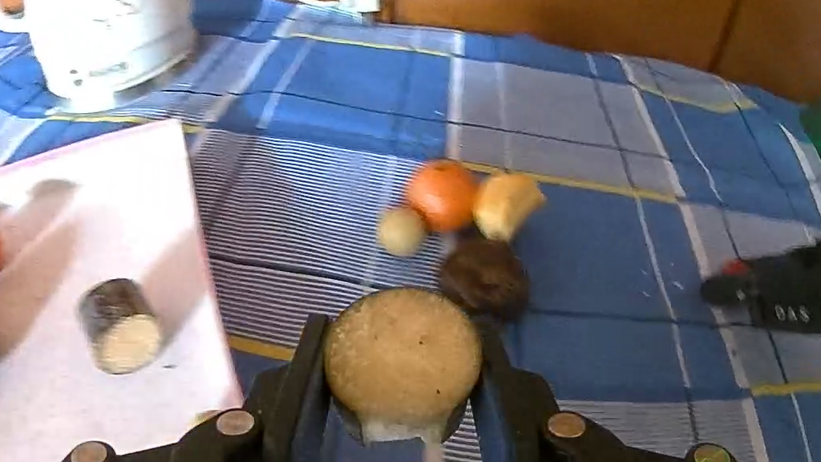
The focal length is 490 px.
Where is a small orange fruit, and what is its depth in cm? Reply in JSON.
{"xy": [443, 188], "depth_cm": 26.4}
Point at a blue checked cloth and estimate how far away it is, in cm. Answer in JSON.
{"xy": [671, 171], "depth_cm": 34.2}
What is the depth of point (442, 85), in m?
0.397
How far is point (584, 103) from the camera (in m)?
0.397
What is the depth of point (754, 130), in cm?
39.3
